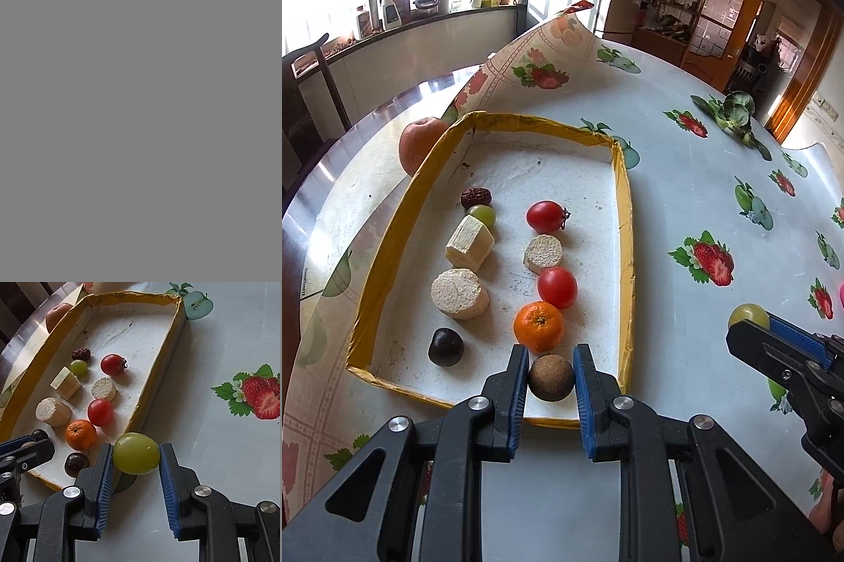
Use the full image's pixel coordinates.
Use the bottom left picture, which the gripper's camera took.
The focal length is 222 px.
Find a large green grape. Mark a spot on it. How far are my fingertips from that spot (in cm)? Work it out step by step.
Where the fingertips would meet: at (137, 454), depth ~ 12.9 cm
Large green grape: at (137, 453), depth ~ 11.1 cm
Forward = object depth - fingertip depth = 11.1 - 12.9 = -1.8 cm
Right of the fingertips ~ 0.0 cm
Down from the fingertips ~ -0.6 cm
Distance = sqrt(forward**2 + right**2 + down**2) = sqrt((-1.8)**2 + 0.0**2 + (-0.6)**2) = 1.9 cm
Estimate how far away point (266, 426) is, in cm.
19.6
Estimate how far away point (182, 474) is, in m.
0.09
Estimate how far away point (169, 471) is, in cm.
9.4
